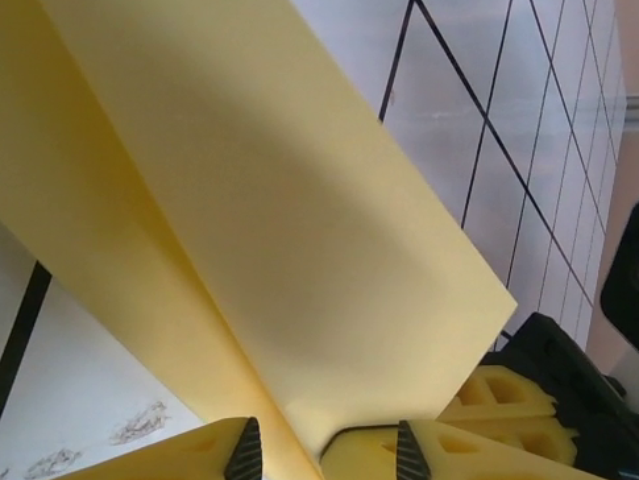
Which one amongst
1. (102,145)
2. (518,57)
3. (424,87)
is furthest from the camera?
(518,57)

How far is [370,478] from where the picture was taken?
0.124 metres

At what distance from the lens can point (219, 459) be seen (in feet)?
0.245

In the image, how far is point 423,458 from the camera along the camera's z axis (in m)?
0.077

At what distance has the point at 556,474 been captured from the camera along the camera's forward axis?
0.069 metres

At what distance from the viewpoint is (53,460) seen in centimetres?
10.4

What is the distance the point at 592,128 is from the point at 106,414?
1.852 feet

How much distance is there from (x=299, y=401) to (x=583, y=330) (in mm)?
613

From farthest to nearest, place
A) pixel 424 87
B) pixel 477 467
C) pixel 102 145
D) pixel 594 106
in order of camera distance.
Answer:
pixel 594 106 → pixel 424 87 → pixel 102 145 → pixel 477 467

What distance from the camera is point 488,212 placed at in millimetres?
304

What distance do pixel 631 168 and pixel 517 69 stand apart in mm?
564

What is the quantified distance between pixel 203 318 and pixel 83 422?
0.033m

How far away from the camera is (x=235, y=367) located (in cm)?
12.1

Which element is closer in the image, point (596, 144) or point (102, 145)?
point (102, 145)

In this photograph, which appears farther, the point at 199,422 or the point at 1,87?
the point at 199,422

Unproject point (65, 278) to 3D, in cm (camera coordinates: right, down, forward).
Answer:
(-5.0, 0.8, 10.2)

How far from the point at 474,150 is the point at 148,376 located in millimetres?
213

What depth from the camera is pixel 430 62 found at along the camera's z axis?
0.224 meters

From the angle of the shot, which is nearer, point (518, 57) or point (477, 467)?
point (477, 467)

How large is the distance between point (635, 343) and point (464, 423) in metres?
0.056

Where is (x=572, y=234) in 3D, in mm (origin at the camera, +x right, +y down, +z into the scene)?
(250, -6, 511)

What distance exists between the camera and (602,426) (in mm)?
141

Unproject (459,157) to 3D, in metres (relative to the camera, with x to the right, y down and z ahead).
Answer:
(0.070, -0.041, 0.260)
